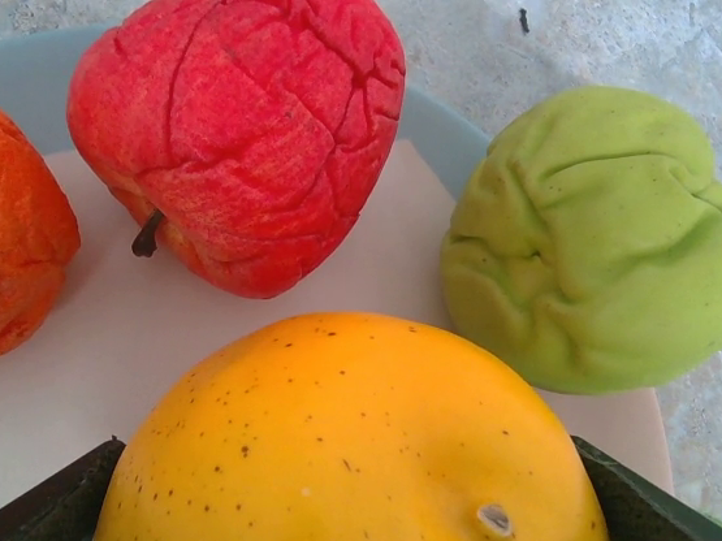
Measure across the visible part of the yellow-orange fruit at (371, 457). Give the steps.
Real size ≈ 6.7 cm
Opposite edges: (120, 457), (578, 457)
Apparent size = 578 - 120 = 458 px
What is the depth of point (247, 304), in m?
0.128
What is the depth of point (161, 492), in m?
0.063
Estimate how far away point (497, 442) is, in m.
0.067
